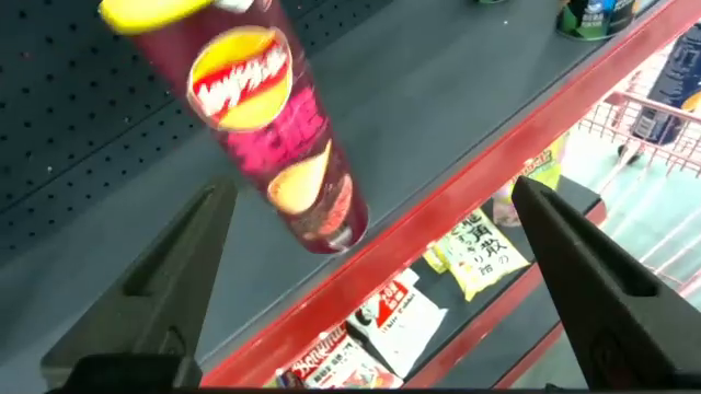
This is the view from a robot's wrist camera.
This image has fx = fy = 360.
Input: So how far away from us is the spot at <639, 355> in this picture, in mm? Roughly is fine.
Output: 73 mm.
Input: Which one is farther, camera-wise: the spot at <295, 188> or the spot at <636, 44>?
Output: The spot at <636, 44>.
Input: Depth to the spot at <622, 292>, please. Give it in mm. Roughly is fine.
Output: 81 mm.
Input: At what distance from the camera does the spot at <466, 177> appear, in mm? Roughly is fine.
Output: 301 mm.
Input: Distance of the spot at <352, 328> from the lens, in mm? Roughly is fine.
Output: 638 mm.
